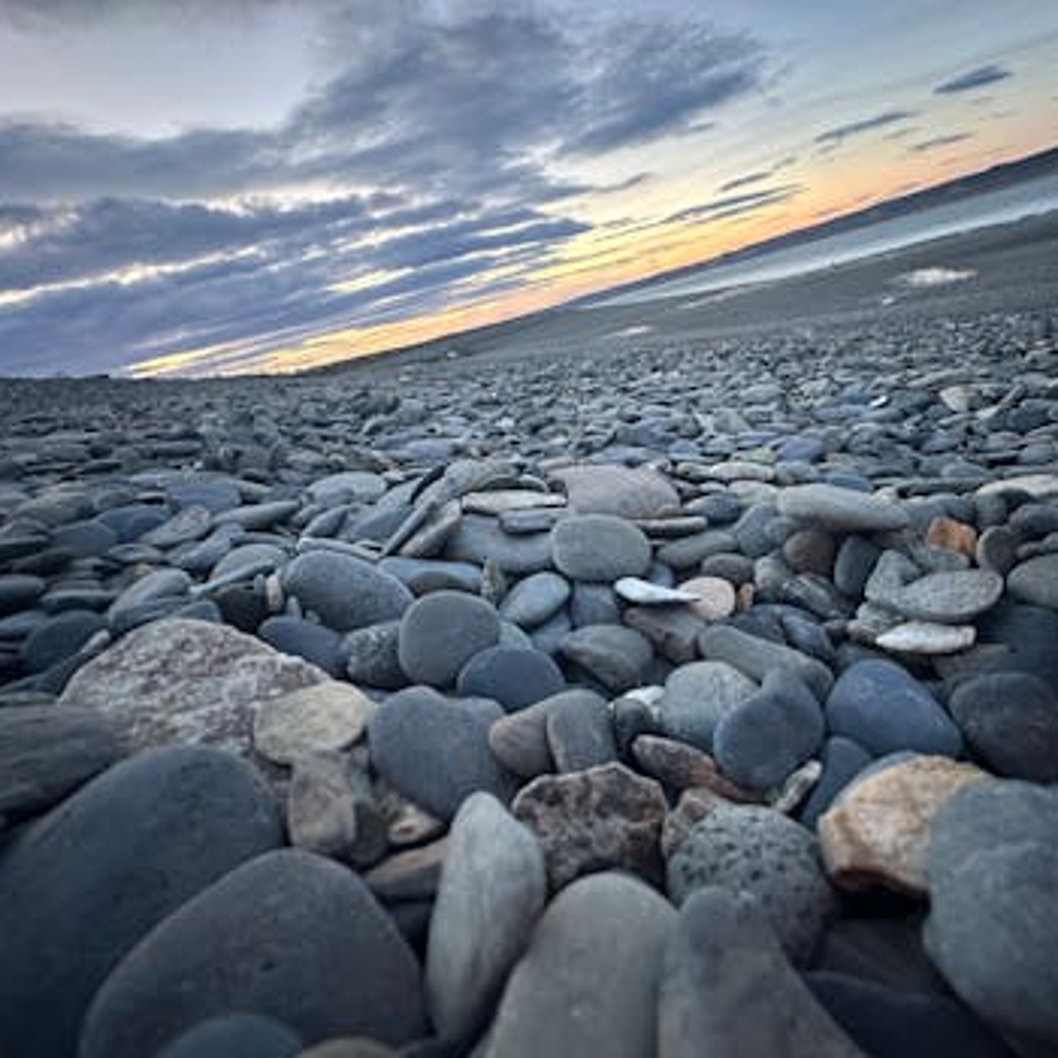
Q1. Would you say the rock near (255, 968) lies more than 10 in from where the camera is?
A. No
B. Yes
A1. A

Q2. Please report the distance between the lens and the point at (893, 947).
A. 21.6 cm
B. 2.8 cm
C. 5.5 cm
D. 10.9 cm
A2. A

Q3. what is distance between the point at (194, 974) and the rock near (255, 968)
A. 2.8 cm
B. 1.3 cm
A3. B

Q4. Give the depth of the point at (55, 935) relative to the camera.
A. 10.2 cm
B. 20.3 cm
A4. B

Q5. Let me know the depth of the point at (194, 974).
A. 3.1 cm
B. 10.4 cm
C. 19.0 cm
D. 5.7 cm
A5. C

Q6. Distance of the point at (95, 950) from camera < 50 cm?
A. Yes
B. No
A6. A

